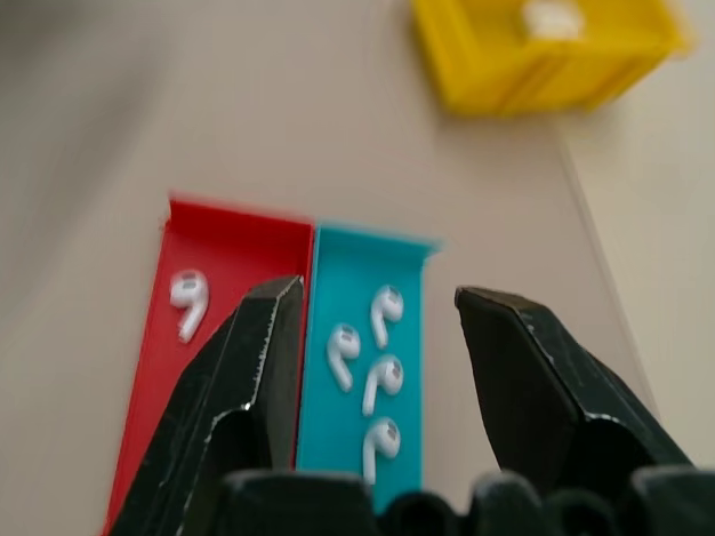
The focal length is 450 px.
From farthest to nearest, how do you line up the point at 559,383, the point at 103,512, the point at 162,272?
the point at 162,272, the point at 103,512, the point at 559,383

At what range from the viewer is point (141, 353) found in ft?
0.703

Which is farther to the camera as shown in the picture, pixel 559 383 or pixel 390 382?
pixel 390 382

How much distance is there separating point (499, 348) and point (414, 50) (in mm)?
312

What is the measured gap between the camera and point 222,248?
0.241 m

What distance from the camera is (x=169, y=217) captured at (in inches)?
9.49

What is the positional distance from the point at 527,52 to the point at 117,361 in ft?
0.929

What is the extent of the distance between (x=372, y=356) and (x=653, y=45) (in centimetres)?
28.5

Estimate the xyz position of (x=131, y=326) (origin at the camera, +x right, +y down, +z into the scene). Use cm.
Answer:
(-11.0, 2.9, 21.9)

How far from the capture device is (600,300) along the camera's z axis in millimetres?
317

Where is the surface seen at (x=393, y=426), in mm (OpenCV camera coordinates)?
(19, 83, 236)

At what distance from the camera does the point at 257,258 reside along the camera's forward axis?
0.244 meters

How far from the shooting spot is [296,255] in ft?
0.818

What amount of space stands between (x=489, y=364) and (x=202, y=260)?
185mm

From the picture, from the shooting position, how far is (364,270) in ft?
0.858

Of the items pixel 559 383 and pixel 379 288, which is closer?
pixel 559 383

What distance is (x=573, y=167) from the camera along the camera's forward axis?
0.352 metres

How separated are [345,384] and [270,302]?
16.8 centimetres

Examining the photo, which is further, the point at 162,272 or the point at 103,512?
the point at 162,272

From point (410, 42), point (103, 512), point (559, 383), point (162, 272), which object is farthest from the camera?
point (410, 42)

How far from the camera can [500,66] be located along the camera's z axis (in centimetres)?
27.7

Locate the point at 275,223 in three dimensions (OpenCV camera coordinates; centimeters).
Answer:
(-4.1, -2.3, 22.9)
